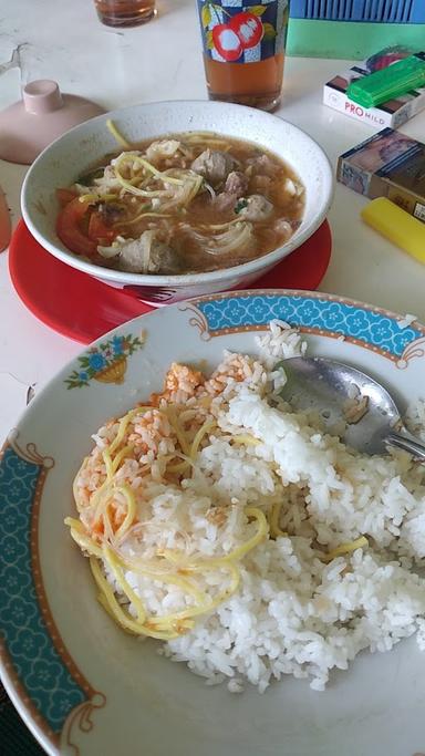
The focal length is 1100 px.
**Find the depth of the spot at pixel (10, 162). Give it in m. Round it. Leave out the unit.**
0.68

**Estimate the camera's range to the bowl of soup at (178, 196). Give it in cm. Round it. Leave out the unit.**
61

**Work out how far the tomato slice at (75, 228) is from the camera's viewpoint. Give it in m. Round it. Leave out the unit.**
0.58

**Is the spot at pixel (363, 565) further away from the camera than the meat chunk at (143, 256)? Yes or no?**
no

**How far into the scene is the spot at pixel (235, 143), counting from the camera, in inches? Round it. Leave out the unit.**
25

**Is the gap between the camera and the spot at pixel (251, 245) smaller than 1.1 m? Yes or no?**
yes

